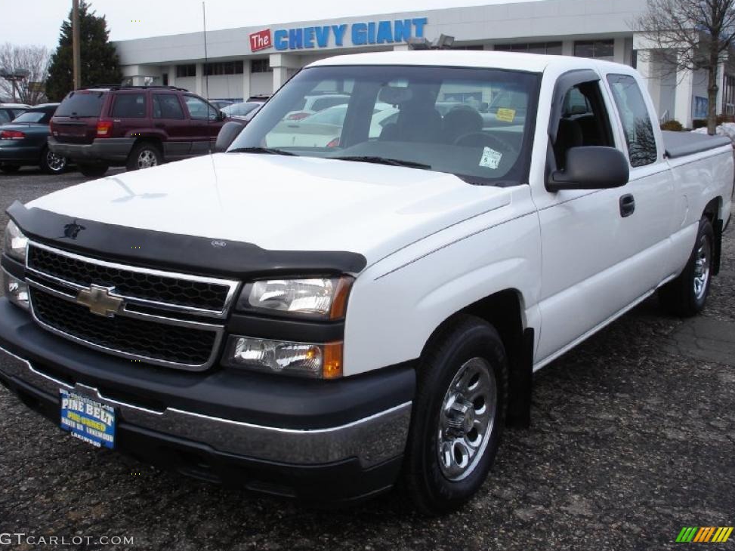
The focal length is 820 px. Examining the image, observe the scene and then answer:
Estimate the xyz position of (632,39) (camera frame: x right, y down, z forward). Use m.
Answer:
(13.23, -11.78, 40.71)

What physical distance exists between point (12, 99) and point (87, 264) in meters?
76.6

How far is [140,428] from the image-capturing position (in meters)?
2.70

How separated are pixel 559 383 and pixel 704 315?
218 centimetres

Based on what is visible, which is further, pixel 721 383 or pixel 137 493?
pixel 721 383

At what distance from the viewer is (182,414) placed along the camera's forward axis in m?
2.59

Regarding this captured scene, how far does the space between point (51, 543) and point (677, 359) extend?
3904mm

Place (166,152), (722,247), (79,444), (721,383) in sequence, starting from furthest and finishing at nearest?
(166,152), (722,247), (721,383), (79,444)

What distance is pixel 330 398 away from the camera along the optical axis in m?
2.50

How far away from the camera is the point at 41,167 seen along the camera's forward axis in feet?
58.9

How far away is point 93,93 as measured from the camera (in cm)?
1580

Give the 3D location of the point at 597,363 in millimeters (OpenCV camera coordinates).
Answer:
(1445, 554, 5139)

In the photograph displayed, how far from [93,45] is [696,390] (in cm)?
5957

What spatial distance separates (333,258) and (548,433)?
1975 millimetres

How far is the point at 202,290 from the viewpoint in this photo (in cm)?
263

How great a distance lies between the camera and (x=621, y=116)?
4650 mm

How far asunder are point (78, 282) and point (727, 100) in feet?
197

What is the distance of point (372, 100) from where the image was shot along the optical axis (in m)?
4.19

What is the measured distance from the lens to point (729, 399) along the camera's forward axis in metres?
4.55

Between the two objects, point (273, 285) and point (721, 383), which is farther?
point (721, 383)

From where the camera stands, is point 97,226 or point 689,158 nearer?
point 97,226

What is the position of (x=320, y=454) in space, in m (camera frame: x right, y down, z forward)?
(-0.14, 0.55, 2.52)

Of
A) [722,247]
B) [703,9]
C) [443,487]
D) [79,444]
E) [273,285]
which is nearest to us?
[273,285]
